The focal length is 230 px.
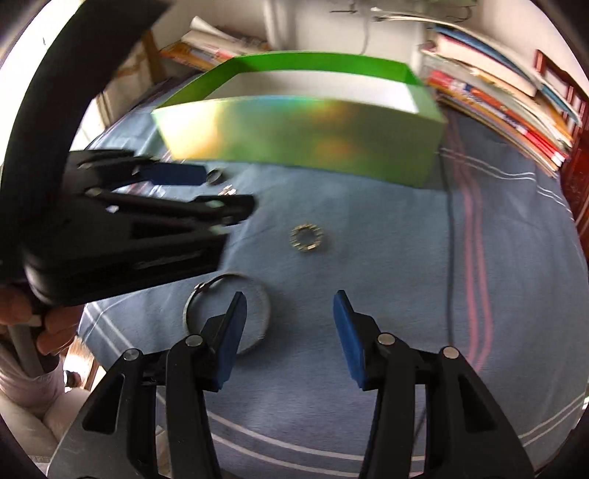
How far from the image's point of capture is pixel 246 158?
0.216 meters

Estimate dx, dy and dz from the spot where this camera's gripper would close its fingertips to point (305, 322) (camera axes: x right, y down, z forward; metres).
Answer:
(0.008, 0.015, 0.006)

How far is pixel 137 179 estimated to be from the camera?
0.125 meters

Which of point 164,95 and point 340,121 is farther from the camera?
point 164,95

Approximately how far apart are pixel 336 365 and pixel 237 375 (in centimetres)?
6.0

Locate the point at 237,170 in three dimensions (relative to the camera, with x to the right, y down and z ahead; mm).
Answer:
(-54, -70, 219)

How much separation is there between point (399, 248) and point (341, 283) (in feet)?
0.177

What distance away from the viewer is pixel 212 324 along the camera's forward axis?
0.284ft

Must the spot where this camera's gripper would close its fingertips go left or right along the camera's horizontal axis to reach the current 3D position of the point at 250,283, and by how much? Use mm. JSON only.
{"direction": "left", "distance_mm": 29}

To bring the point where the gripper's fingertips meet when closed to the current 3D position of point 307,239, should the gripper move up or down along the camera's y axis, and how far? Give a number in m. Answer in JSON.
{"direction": "up", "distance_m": 0.037}

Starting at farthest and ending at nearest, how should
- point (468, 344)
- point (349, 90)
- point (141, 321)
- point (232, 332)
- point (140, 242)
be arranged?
point (349, 90)
point (141, 321)
point (468, 344)
point (232, 332)
point (140, 242)

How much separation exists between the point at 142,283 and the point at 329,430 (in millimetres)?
125

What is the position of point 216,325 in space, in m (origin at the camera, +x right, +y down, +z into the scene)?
(-0.031, 0.035, 0.086)

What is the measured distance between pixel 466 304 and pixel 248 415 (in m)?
0.167

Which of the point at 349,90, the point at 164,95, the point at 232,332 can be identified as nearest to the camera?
the point at 232,332

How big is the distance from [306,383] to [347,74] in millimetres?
379

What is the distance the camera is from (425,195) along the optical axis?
0.182 meters

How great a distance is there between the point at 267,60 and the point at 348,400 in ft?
1.391

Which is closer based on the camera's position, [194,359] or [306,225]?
[194,359]

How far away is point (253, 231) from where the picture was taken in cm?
17.7

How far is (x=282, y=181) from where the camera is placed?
0.204 m

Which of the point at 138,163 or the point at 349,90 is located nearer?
the point at 138,163

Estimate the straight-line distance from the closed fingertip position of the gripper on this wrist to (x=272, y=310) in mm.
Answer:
20

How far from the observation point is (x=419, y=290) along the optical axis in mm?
138

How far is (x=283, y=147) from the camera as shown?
194 mm

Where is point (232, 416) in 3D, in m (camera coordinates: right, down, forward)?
(-0.036, 0.107, 0.103)

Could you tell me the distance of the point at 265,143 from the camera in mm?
194
